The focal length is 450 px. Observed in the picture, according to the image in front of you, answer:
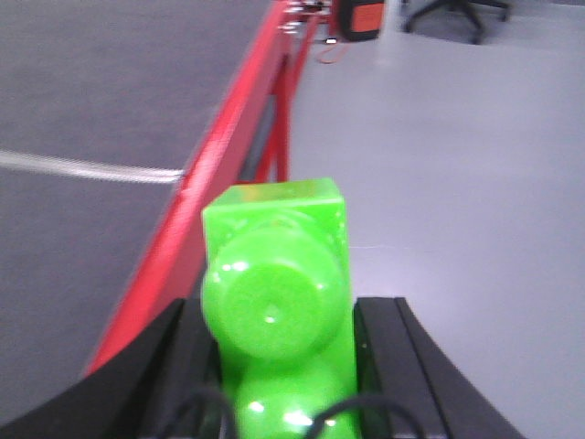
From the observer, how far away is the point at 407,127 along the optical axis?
2.038 m

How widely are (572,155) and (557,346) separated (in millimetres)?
926

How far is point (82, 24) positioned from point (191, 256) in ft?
2.517

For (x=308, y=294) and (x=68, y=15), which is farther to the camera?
(x=68, y=15)

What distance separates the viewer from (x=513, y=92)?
7.315 ft

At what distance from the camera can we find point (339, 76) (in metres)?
2.355

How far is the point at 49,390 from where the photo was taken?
1.227ft

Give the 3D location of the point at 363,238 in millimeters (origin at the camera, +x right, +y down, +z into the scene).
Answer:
(282, 135, 1596)

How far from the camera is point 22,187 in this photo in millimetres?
640

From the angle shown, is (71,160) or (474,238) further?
(474,238)

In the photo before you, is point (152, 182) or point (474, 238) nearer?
point (152, 182)

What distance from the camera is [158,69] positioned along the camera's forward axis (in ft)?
2.818

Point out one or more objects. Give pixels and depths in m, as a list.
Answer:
- green block [275, 265]: 0.089 m
- conveyor [101, 101]: 0.792 m

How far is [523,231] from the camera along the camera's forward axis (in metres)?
1.614

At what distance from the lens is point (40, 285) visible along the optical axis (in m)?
0.517

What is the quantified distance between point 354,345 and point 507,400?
1.352 metres

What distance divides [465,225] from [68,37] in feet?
4.474

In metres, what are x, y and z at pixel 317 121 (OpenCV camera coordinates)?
(0.158, -0.360, 2.075)
